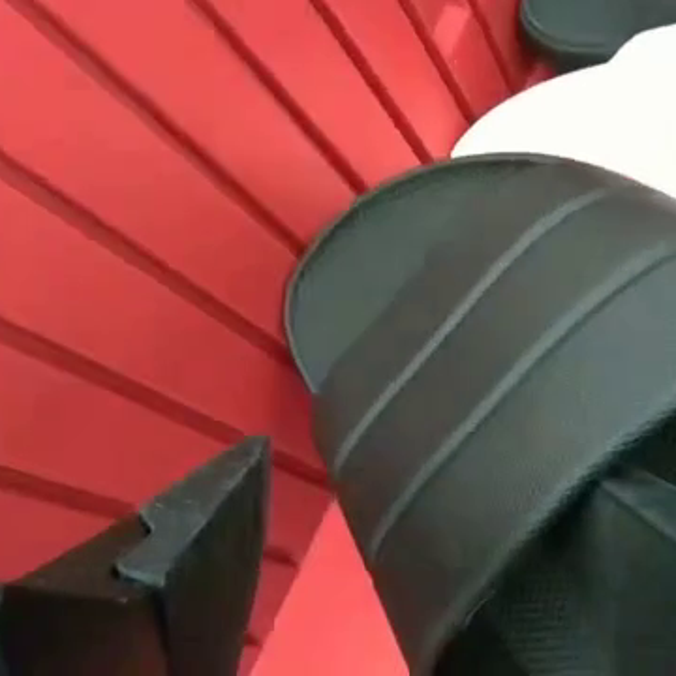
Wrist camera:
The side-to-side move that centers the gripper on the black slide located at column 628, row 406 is 32 mm right.
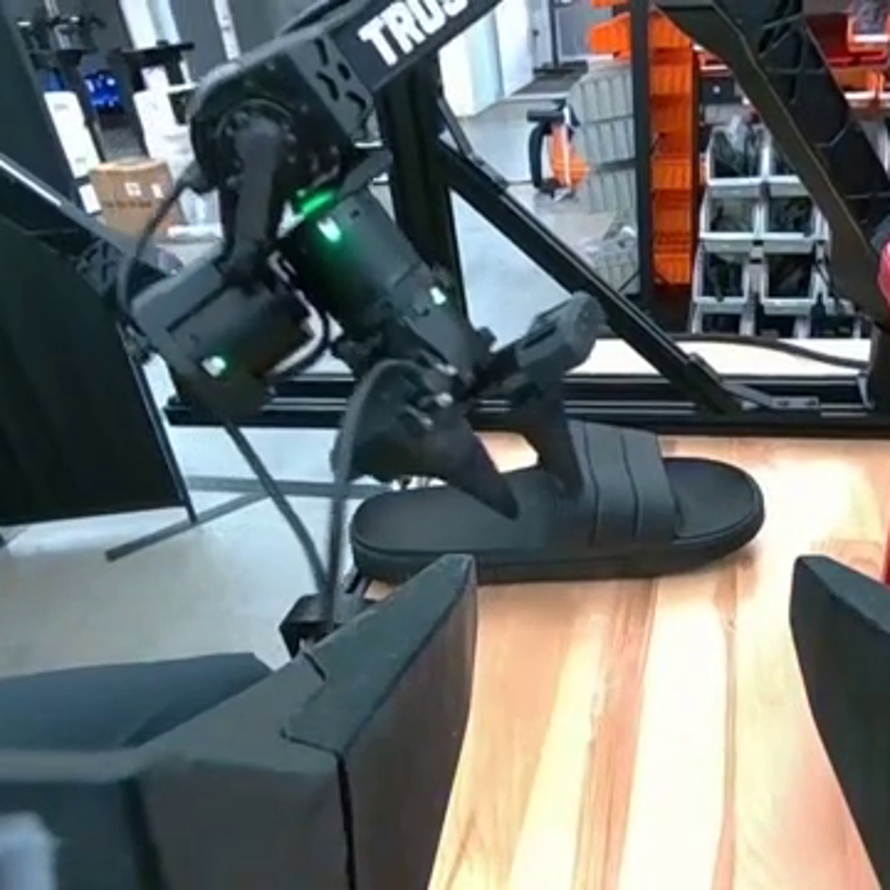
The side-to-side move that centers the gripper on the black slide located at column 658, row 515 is 52 mm right.
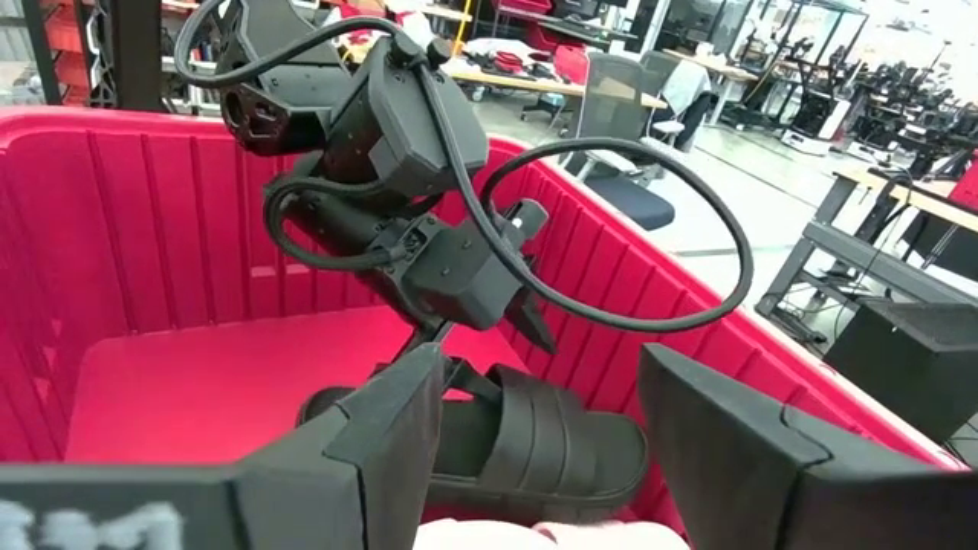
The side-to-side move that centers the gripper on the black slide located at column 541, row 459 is 22 mm right.
